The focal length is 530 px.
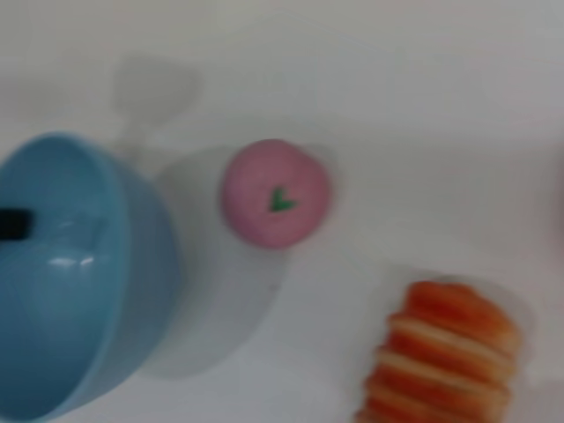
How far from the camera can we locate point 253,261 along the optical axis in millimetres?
341

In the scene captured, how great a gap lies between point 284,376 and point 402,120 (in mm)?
169

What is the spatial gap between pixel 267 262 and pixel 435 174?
0.378ft

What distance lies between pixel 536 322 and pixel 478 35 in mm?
170

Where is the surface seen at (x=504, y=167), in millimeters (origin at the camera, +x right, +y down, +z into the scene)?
(123, -25, 304)

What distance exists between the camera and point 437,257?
0.302m

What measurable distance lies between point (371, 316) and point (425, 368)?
0.132ft

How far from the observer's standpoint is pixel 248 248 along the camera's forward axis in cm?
34.5

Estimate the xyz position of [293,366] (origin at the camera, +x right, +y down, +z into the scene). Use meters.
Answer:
(0.003, 0.089, 0.310)

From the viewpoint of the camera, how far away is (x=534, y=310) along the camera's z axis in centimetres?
28.7

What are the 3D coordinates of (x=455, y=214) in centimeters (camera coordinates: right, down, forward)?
(9.5, 0.1, 30.6)

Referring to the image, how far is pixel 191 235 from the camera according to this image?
36.7 cm

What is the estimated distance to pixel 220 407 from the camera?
0.321m

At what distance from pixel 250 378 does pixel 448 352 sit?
0.379ft

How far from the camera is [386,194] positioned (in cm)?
32.2

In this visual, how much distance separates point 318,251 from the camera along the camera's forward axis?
1.065ft

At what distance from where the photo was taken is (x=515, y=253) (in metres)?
0.295

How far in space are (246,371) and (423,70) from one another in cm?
21.3
